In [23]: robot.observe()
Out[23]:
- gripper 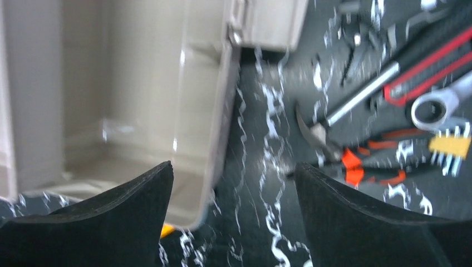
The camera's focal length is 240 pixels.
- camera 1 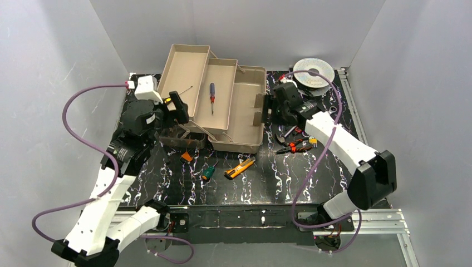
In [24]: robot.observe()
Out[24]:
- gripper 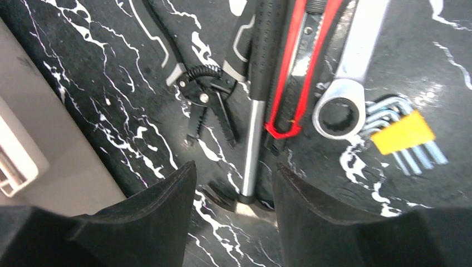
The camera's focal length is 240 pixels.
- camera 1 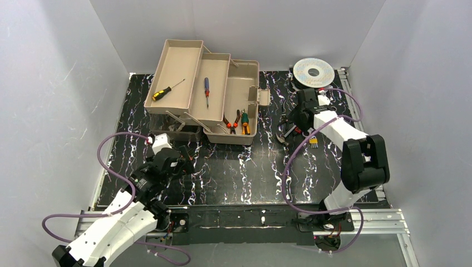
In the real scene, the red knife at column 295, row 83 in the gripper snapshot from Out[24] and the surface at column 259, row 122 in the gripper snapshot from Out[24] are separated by 4 cm, point to point.
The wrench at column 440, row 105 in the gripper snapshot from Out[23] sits 25 cm from the camera.
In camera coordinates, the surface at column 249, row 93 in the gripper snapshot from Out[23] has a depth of 30 cm.
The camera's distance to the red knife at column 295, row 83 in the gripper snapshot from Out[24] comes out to 18 cm.
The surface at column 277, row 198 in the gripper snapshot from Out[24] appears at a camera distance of 13 cm.
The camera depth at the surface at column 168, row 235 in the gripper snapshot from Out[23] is 36 cm.
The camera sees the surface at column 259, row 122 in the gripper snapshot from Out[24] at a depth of 19 cm.
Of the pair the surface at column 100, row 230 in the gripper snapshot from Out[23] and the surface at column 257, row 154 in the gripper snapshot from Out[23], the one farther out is the surface at column 257, row 154 in the gripper snapshot from Out[23].
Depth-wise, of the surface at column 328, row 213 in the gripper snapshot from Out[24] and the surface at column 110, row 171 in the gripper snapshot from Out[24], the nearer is the surface at column 328, row 213 in the gripper snapshot from Out[24].
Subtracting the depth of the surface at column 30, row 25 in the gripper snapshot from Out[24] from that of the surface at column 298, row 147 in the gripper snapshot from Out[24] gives -5 cm.
